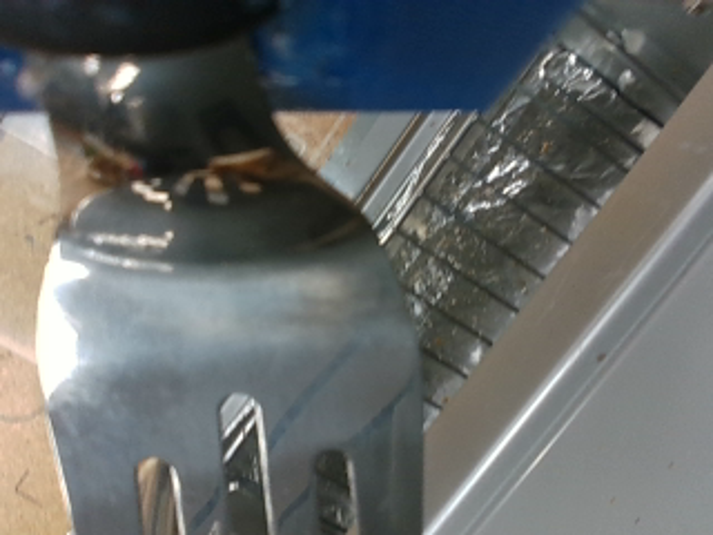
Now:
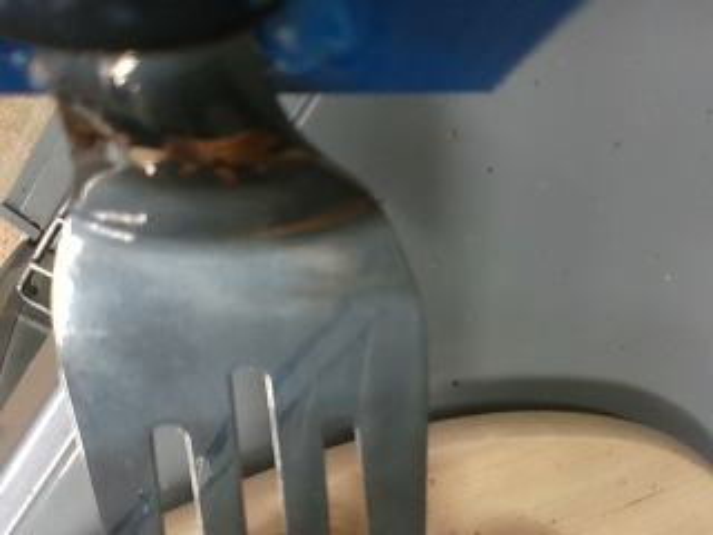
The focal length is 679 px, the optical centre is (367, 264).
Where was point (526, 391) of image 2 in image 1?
out of view
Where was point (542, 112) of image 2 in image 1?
[672, 484]
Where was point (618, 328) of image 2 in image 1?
out of view
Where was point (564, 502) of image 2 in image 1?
out of view
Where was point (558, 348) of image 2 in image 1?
out of view
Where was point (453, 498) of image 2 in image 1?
out of view
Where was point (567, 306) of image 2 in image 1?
out of view
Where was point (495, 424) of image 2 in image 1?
out of view
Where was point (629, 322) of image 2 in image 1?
out of view
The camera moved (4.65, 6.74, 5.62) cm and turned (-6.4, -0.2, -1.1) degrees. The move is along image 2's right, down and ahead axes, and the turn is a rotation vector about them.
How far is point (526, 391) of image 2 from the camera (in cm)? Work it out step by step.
Match in image 1: out of view, so can't triangulate
Depth ≈ 15.4 cm
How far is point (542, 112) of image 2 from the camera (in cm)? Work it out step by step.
Match in image 1: (672, 484)
Lens distortion: small
Corrected for the turn = (672, 484) rotated by (6.4, 0.2, 1.1) degrees = (662, 409)
Shift in y = 409 - 112 = 297 px
Pixels from centre = 409 - 264 = 145 px
Depth = (focal length * move down - pixels from centre * move ahead) / shift = (679 * 6.74 - 145 * 5.62) / 297 = (4576.46 - 814.9) / 297 = 3761.56 / 297 = 12.7 cm
